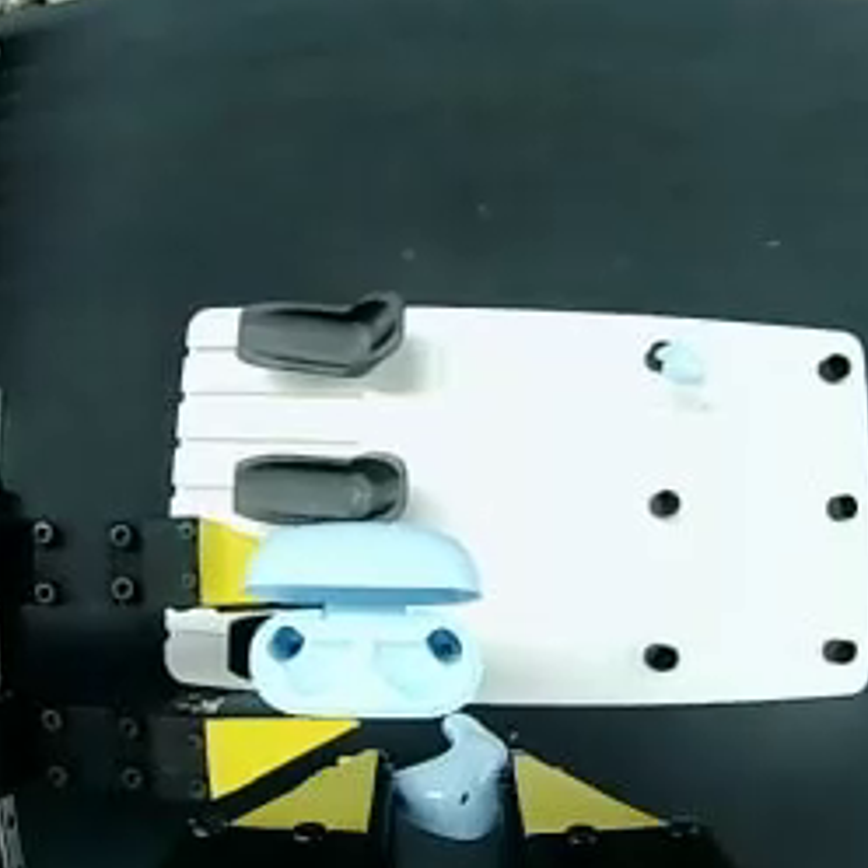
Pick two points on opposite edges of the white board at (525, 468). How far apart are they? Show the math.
Real span ≈ 15.7 cm
Endpoints: (518, 702), (531, 314)
Apparent span = sqrt((531 - 518)^2 + (702 - 314)^2) = 388 px
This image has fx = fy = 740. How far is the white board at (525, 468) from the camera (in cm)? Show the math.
Depth = focal length * real span / apparent span = 740 * 15.7 / 388 = 29.9 cm
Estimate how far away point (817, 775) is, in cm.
27.8
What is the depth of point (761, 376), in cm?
29.2
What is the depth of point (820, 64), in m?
0.32
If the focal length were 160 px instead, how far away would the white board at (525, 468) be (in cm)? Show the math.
Depth = focal length * real span / apparent span = 160 * 15.7 / 388 = 6.5 cm
